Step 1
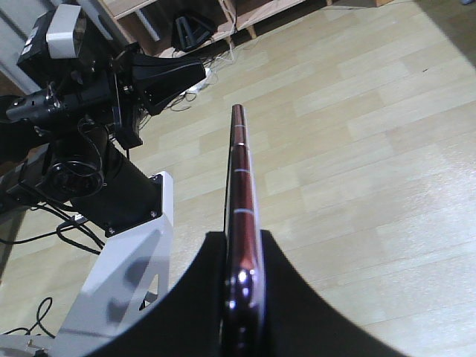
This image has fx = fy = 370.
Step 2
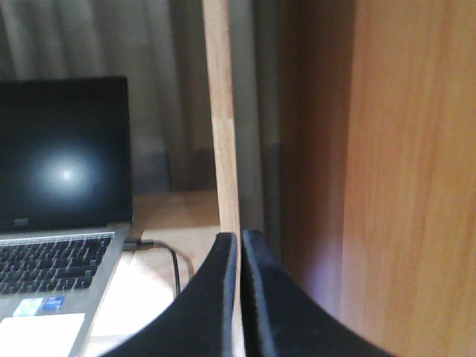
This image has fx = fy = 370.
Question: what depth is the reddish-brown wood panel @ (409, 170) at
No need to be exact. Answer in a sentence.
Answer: It's about 0.3 metres away.

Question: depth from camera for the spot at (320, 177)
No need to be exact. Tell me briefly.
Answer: Roughly 0.5 metres.

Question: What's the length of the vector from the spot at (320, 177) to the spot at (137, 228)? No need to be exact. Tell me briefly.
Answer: About 0.3 metres, straight-line.

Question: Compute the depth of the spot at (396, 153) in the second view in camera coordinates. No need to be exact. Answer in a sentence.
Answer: It's 0.3 metres away.

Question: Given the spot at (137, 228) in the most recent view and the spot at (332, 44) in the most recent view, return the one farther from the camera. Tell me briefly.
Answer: Farther: the spot at (137, 228) in the most recent view

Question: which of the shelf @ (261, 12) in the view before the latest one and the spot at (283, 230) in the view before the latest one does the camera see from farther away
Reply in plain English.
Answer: Looks like the shelf @ (261, 12) in the view before the latest one.

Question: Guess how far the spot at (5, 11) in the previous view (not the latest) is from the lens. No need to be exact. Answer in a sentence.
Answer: I'd estimate 2.4 metres.

